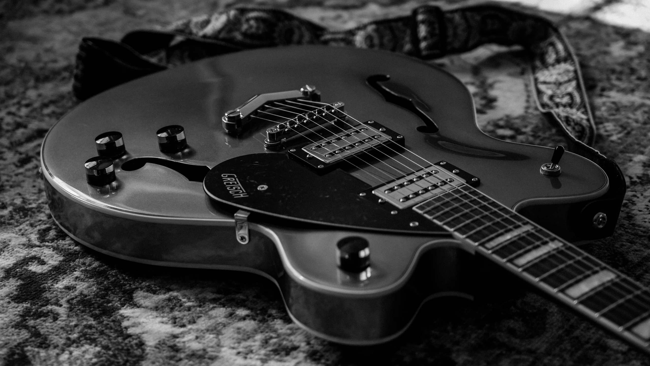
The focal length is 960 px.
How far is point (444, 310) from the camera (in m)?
0.69
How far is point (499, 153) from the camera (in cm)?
74.3
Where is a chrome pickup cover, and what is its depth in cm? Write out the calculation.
Position in the image: (417, 186)
Edges: (376, 195), (457, 175)
Size in the image = √((457 - 376)² + (195 - 175)²) = 83 px
Real size ≈ 6.1 cm
Depth = focal length · real size / size in the image = 960 · 6.1 / 83 = 70.6 cm
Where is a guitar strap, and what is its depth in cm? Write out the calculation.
Position in the image: (378, 35)
Edges: (85, 40), (580, 75)
Size in the image = √((580 - 85)² + (75 - 40)²) = 496 px
Real size ≈ 57.1 cm
Depth = focal length · real size / size in the image = 960 · 57.1 / 496 = 110.5 cm
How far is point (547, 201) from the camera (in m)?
0.69
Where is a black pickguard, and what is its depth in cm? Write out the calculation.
Position in the image: (307, 194)
Edges: (209, 173), (445, 231)
Size in the image = √((445 - 209)² + (231 - 173)²) = 243 px
Real size ≈ 17.8 cm
Depth = focal length · real size / size in the image = 960 · 17.8 / 243 = 70.3 cm
